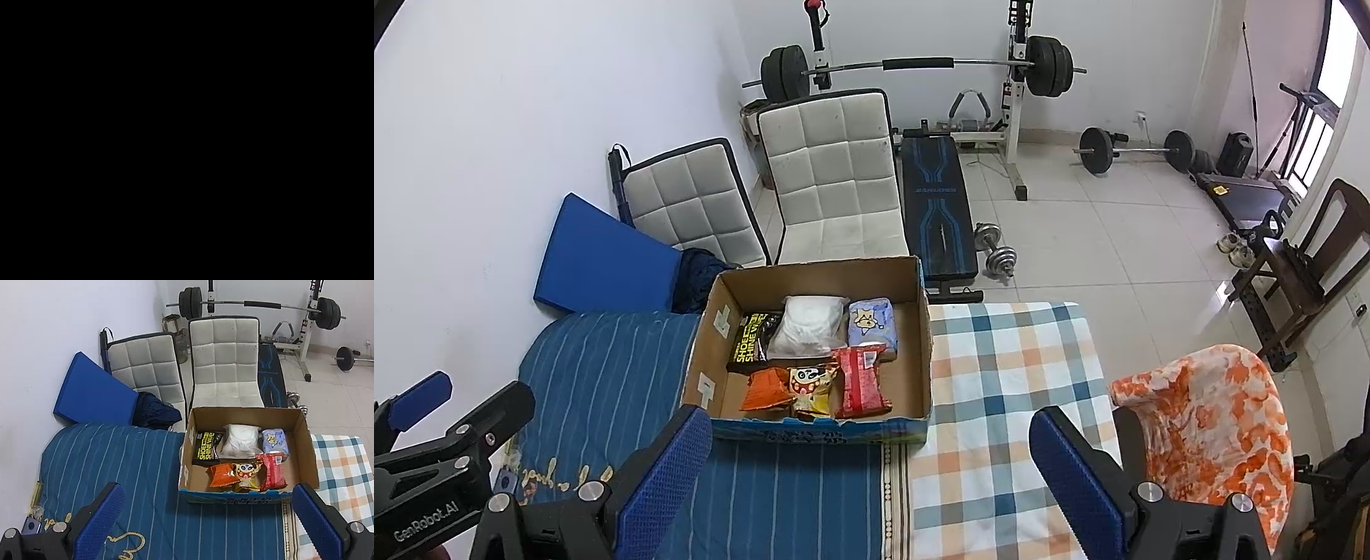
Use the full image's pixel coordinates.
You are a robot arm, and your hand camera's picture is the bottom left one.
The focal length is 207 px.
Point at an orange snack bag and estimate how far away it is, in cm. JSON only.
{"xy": [221, 474], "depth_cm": 51.5}
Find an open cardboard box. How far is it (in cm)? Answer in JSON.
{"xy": [306, 450], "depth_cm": 51.9}
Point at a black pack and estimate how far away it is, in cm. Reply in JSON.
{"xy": [205, 448], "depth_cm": 59.5}
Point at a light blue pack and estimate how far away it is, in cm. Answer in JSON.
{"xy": [275, 440], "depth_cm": 58.3}
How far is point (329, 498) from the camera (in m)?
0.486
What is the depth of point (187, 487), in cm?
51.6
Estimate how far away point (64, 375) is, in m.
0.679
